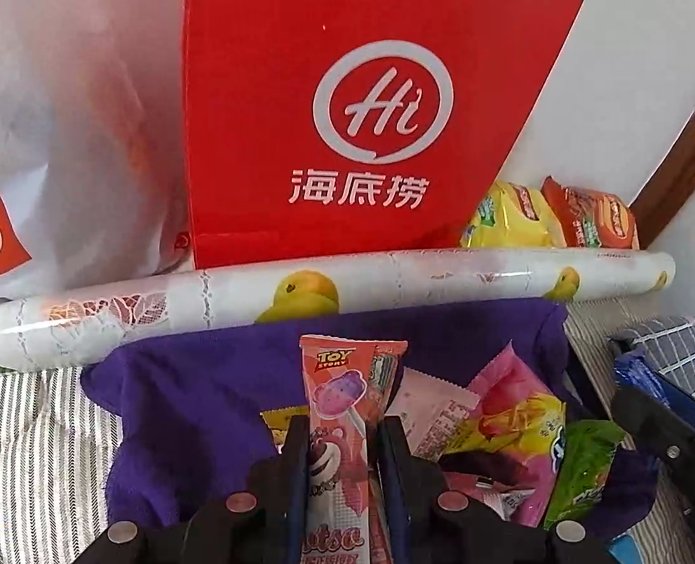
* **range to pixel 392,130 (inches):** 8.9
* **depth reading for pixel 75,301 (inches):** 7.5
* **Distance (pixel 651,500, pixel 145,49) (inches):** 20.2
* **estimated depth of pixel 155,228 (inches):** 10.1
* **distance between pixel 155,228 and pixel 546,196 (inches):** 17.9
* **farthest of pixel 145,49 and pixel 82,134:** pixel 145,49
